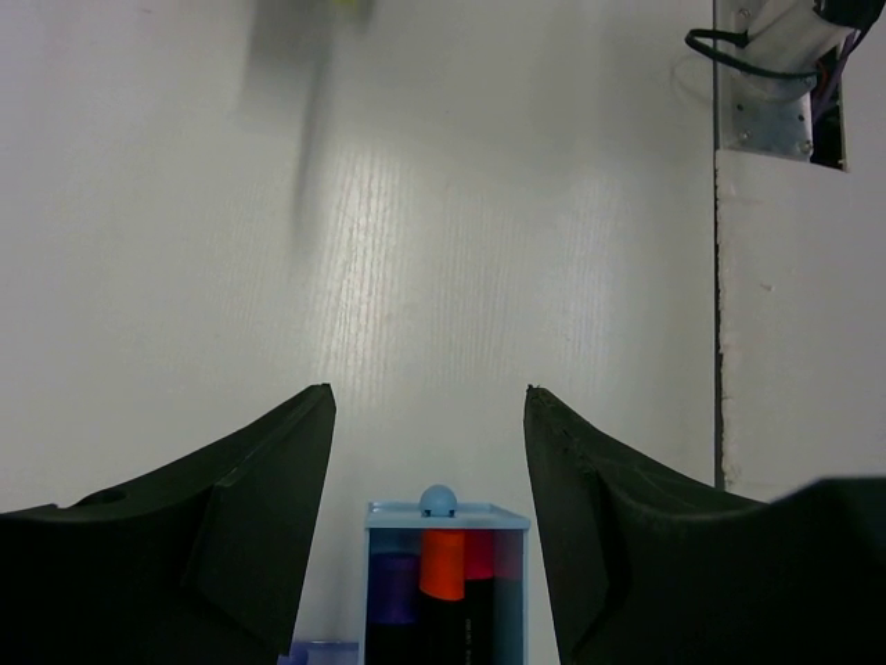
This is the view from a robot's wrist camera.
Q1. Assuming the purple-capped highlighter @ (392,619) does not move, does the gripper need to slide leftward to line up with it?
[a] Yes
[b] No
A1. a

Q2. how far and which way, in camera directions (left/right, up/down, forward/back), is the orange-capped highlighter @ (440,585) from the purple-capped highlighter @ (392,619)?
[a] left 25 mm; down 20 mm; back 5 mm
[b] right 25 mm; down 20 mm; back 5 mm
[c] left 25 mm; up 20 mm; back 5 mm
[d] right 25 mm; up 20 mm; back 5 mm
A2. d

